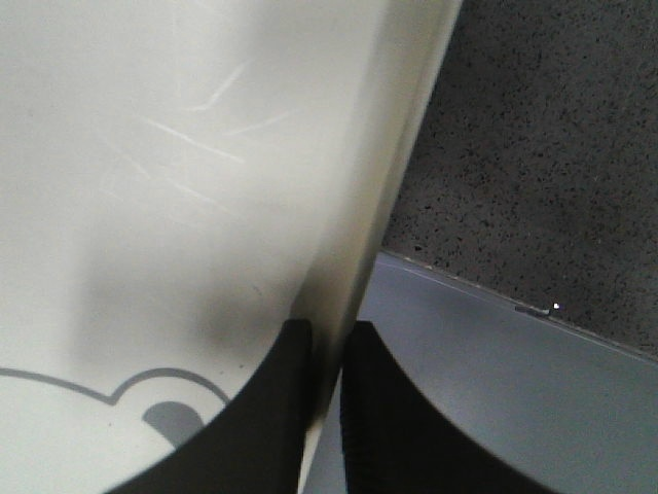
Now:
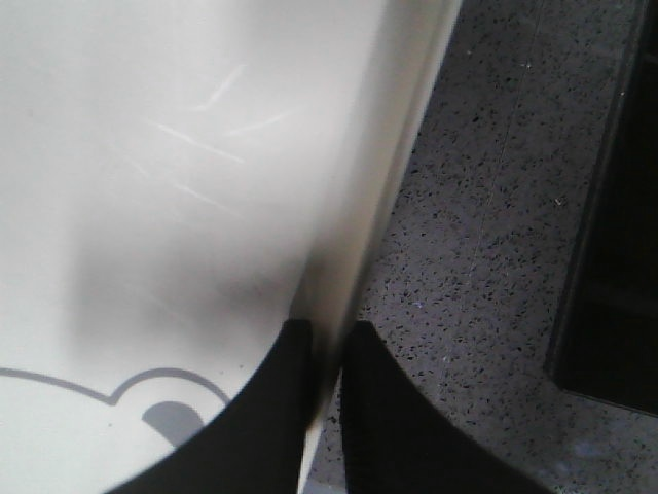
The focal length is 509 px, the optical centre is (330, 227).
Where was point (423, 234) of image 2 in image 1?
[585, 57]
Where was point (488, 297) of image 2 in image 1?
[642, 125]
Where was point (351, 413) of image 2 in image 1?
on the gripper
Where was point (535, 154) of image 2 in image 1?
out of view
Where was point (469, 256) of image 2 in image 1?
[626, 84]
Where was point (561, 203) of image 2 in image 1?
out of view
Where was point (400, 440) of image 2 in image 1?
on the gripper
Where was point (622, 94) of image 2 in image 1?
out of view
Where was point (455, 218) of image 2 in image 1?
[617, 46]
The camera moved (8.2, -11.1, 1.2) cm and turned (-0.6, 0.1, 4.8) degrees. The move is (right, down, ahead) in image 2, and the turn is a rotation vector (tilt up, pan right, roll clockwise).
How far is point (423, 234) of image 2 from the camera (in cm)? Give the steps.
In image 1: (585, 57)
Lens distortion: small
With the camera's turn undone = (585, 57) rotated by (0.6, -0.1, -4.8) degrees = (569, 30)
Disparity in y = 30 - 234 = -204 px
Pixels from centre = 30 - 227 = -197 px
Depth = (focal length * move down - pixels from centre * move ahead) / disparity = (509 * (-11.1) - (-197) * 1.2) / (-204) = (-5649.9 - (-236.4)) / (-204) = -5413.5 / (-204) = 26.5 cm
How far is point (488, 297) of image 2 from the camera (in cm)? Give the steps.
In image 1: (642, 125)
Lens distortion: small
With the camera's turn undone = (642, 125) rotated by (0.6, -0.1, -4.8) degrees = (632, 94)
Disparity in y = 94 - 297 = -203 px
Pixels from centre = 94 - 227 = -133 px
Depth = (focal length * move down - pixels from centre * move ahead) / disparity = (509 * (-11.1) - (-133) * 1.2) / (-203) = (-5649.9 - (-159.6)) / (-203) = -5490.3 / (-203) = 27.0 cm
